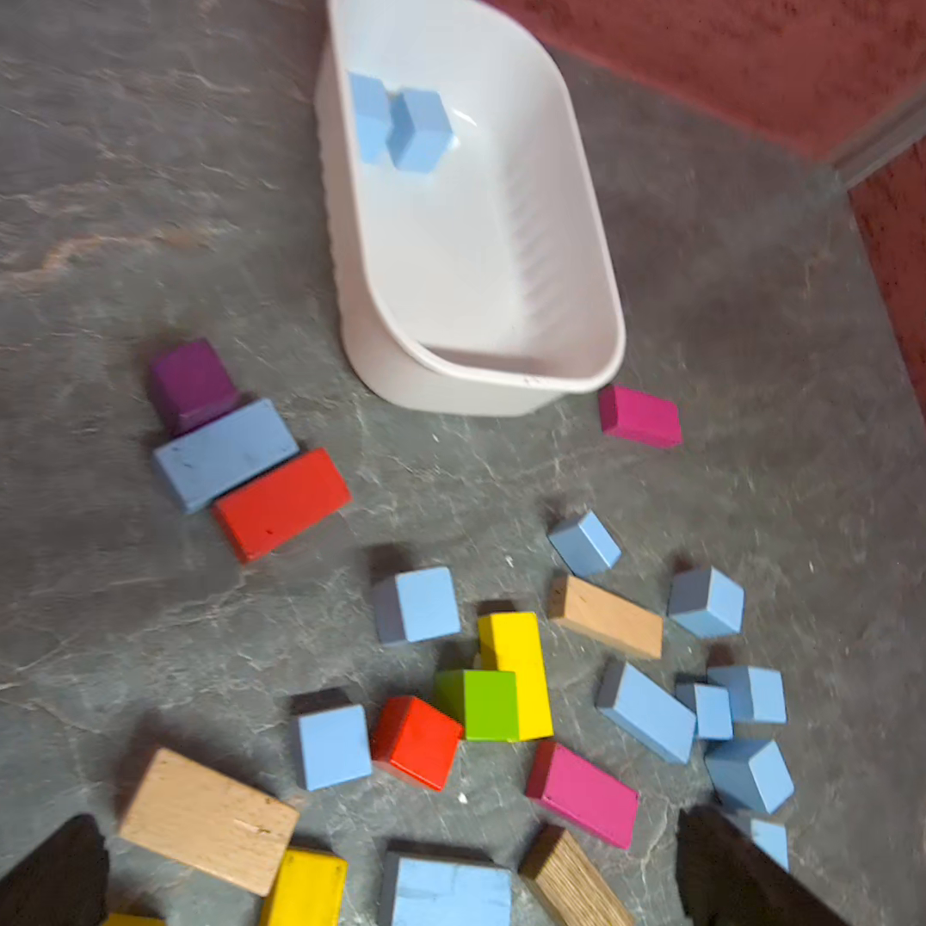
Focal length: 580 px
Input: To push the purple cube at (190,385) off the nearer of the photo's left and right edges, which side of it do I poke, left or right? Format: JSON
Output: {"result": "right"}
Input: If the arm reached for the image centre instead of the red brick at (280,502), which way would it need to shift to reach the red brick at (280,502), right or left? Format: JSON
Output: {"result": "left"}
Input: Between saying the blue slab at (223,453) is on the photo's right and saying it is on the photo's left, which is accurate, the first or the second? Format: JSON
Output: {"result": "the second"}
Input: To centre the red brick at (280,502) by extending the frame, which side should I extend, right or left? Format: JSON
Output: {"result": "left"}
